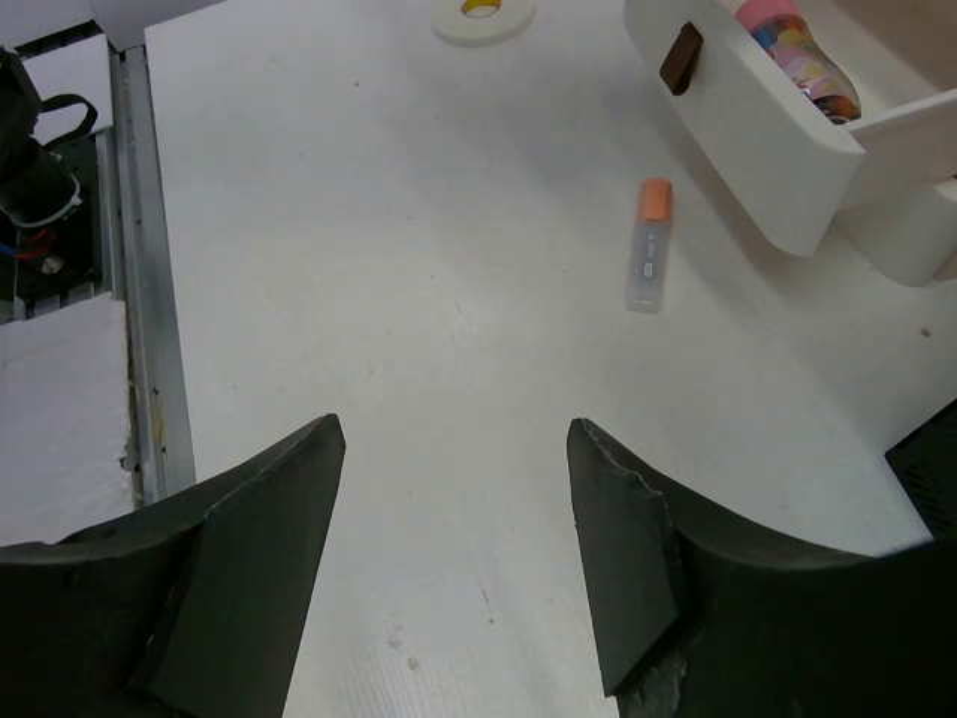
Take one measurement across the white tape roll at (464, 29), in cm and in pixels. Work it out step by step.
Actual size ≈ 10.3 cm
Edges: (432, 23), (530, 23)
Size in the image = 530 - 432 = 98 px
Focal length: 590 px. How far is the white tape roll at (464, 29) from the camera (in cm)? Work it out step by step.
Distance = focal length · actual size / size in the image = 590 · 10.3 / 98 = 62.0 cm
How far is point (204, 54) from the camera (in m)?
0.648
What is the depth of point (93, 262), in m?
0.500
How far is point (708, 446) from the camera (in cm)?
35.6
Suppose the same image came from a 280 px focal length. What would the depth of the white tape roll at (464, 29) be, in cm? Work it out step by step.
Distance = focal length · actual size / size in the image = 280 · 10.3 / 98 = 29.4 cm
